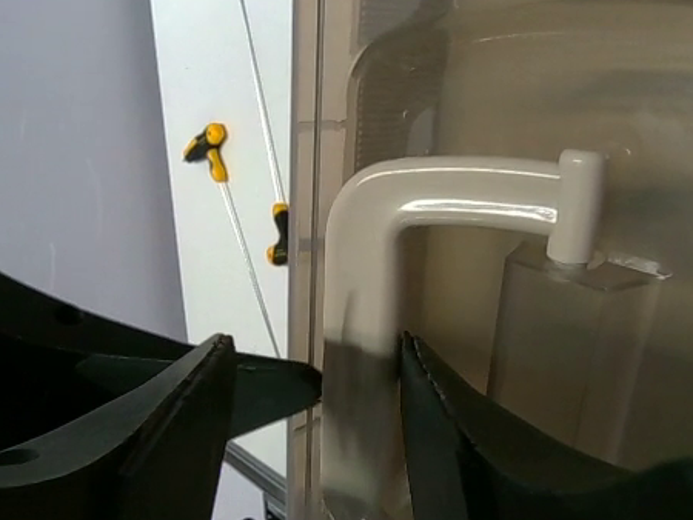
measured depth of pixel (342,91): 165 mm.
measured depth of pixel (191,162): 650 mm.
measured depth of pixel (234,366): 143 mm.
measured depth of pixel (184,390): 104 mm.
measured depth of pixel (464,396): 102 mm.
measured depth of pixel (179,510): 97 mm.
